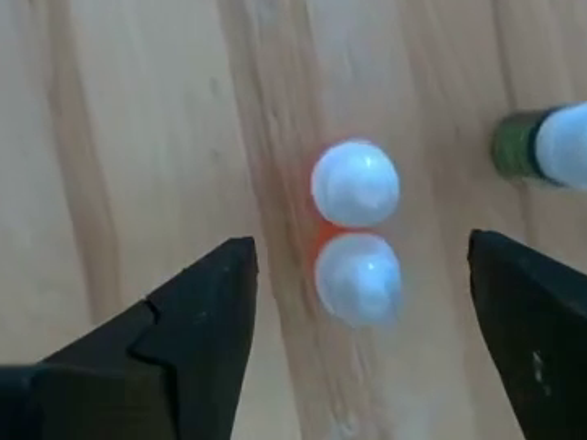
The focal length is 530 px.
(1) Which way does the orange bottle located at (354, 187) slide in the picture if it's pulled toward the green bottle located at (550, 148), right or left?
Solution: right
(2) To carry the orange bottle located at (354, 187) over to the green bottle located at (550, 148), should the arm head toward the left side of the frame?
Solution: no
